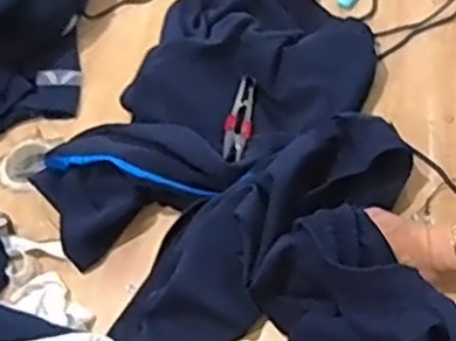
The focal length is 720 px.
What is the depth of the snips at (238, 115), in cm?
77.0
